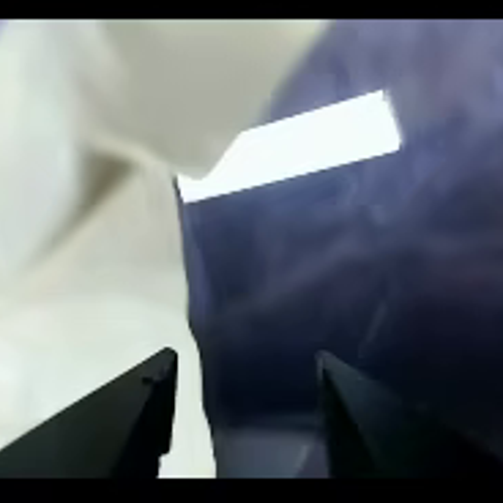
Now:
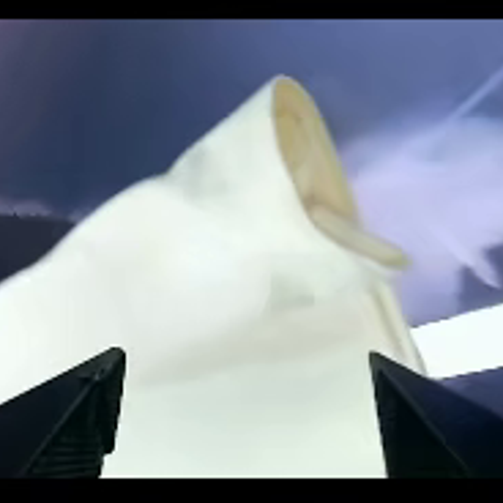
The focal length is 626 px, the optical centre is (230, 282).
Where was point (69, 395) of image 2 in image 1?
on the gripper
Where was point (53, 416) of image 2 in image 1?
on the gripper
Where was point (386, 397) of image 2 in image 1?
on the gripper
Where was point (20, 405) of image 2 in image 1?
on the gripper
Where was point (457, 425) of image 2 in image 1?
on the gripper
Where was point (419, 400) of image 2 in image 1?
on the gripper
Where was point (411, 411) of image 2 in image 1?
on the gripper
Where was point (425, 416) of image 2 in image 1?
on the gripper
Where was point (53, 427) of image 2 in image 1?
on the gripper
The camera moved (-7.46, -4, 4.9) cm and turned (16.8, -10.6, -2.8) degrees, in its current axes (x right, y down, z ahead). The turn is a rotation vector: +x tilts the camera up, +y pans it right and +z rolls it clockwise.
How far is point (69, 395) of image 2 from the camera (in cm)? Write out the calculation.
Same point in image 1: it moves with the camera, so can't triangulate
Depth ≈ 13.3 cm
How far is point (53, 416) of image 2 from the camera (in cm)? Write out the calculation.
Same point in image 1: it moves with the camera, so can't triangulate
Depth ≈ 12.3 cm
